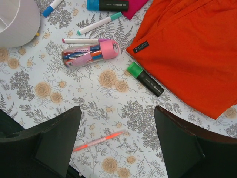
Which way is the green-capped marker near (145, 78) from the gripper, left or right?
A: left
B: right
B

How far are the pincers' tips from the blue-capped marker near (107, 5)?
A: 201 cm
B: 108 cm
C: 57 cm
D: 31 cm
D

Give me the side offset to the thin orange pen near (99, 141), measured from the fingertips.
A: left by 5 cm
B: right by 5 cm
A

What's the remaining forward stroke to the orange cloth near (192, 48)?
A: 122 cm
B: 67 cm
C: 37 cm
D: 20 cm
D

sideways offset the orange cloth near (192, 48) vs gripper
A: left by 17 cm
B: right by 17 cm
B

